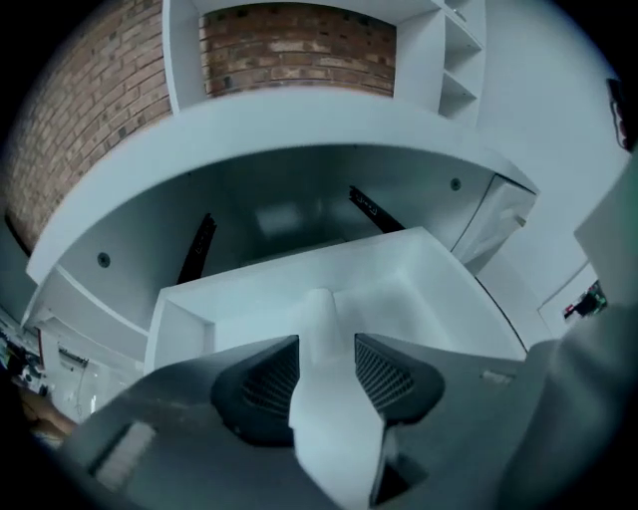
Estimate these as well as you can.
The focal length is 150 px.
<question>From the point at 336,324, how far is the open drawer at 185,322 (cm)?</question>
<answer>Just about 17.5 centimeters.</answer>
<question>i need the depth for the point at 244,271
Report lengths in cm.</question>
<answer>The point at 244,271 sits about 14.0 centimeters away.</answer>
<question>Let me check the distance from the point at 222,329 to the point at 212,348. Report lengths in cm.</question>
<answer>About 2.8 centimeters apart.</answer>
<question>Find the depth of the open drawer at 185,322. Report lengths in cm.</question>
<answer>12.4 centimeters, roughly.</answer>
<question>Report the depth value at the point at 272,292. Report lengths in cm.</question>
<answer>About 16.6 centimeters.</answer>
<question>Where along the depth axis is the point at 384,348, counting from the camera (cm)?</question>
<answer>I'd estimate 6.8 centimeters.</answer>
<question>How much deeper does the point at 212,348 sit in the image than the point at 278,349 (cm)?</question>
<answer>Just about 7.5 centimeters.</answer>
